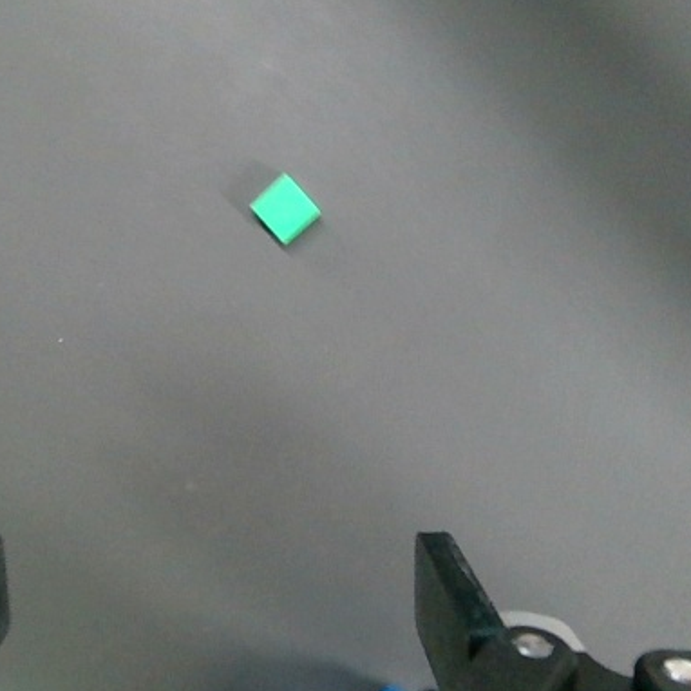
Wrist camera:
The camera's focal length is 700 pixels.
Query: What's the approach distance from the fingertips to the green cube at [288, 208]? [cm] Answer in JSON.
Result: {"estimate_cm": 36.7}
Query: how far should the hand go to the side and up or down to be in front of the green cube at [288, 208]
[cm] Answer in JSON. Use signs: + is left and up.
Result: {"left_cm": -3.3, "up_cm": 10.9}
